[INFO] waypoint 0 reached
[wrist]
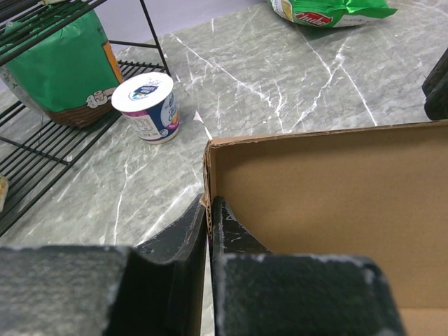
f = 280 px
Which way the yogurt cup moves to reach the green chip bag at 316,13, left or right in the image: right.
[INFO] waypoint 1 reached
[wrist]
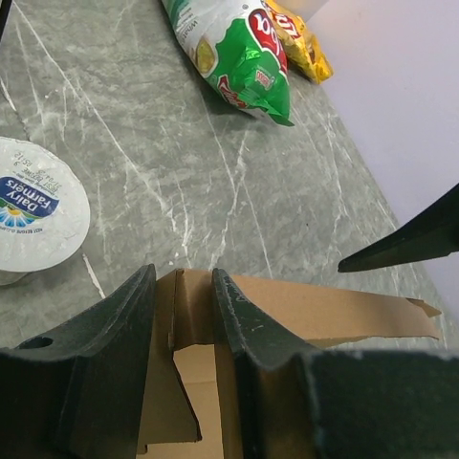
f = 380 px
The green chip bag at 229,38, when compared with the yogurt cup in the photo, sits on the right.
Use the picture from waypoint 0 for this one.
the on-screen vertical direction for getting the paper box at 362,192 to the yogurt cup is up
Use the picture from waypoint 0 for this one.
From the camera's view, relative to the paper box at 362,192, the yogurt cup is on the left.
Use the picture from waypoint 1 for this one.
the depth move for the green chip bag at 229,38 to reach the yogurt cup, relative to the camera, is closer
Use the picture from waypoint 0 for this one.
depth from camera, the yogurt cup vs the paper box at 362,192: farther
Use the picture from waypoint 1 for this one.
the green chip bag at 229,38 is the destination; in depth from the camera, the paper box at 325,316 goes farther
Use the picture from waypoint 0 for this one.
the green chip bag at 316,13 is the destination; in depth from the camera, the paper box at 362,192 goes farther
